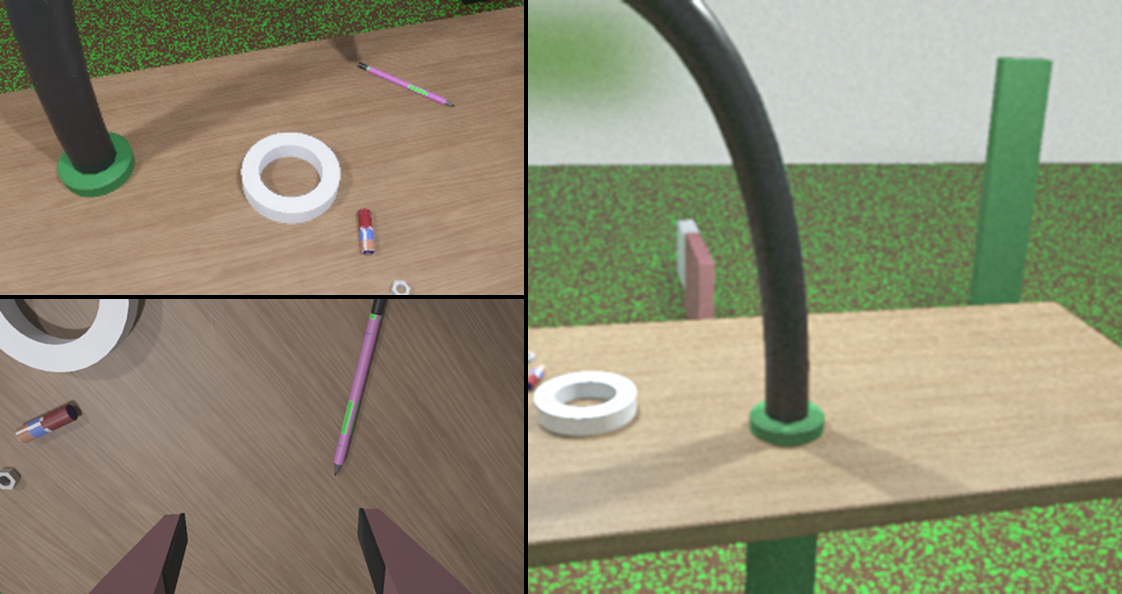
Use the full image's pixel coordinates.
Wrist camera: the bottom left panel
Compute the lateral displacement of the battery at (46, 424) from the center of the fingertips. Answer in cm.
17.7cm left
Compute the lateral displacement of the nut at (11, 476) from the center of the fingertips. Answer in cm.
22.0cm left
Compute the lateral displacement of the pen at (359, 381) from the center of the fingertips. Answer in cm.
7.0cm right
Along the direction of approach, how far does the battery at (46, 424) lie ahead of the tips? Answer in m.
0.196m
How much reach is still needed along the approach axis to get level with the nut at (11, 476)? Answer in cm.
20.2cm
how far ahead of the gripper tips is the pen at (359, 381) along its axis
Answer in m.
0.195m
